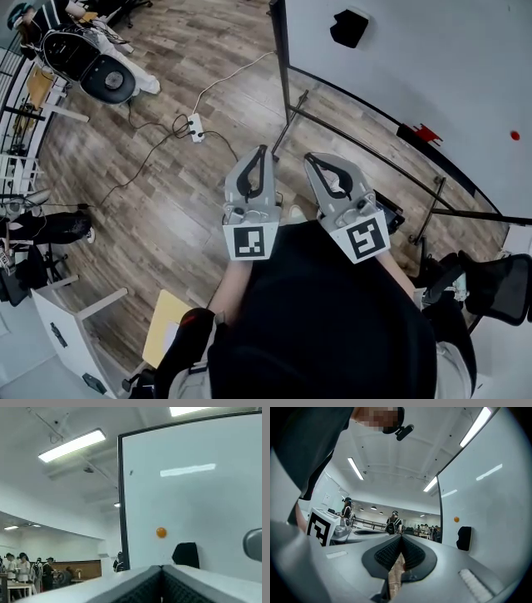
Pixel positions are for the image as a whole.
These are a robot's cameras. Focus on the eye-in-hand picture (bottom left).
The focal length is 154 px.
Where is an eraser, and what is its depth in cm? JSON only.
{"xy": [185, 556], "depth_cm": 39.9}
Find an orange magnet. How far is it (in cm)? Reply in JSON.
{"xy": [161, 531], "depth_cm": 46.4}
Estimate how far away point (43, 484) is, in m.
3.76
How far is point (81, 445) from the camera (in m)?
2.15
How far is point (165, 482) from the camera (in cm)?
54.0
